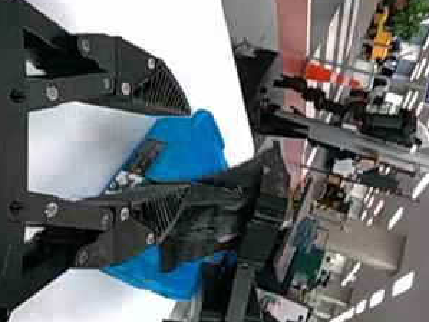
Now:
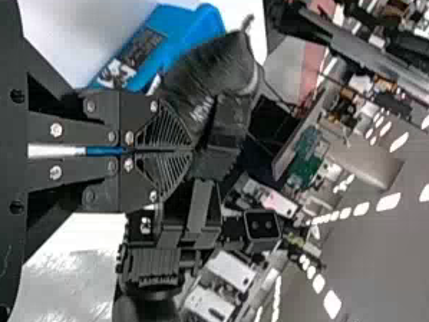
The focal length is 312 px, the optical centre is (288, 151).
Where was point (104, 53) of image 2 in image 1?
[110, 169]
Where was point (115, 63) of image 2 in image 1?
[122, 174]
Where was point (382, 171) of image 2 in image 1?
[387, 252]
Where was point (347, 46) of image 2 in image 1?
[324, 134]
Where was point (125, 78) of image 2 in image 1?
[133, 185]
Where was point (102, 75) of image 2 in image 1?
[110, 187]
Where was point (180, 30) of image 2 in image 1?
[180, 136]
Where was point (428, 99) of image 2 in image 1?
[411, 168]
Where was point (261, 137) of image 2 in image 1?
hidden
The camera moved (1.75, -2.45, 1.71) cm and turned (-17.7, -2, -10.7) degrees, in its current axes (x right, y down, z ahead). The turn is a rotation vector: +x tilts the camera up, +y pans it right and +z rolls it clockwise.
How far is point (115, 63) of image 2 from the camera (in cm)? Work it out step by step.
Same point in image 1: (122, 174)
Lens distortion: small
Corrected for the turn = (122, 174) rotated by (17.7, 2, 10.7) degrees = (137, 46)
Parallax in x = 137 − 115 = 22 px
Pixels from centre = 137 − 288 = -151 px
Depth = (focal length × move right − pixels from centre × move ahead) / parallax = (312 × 1.75 − (-151) × 1.71) / 22 = (546 − (-258.21)) / 22 = 804.21 / 22 = 36.6 cm
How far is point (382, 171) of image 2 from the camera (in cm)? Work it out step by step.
Same point in image 1: (387, 252)
Lens distortion: small
Corrected for the turn = (387, 252) rotated by (17.7, 2, 10.7) degrees = (382, 170)
Parallax in y = 170 − 171 = -1 px, too small to triangulate
Depth ≈ 696.3 cm
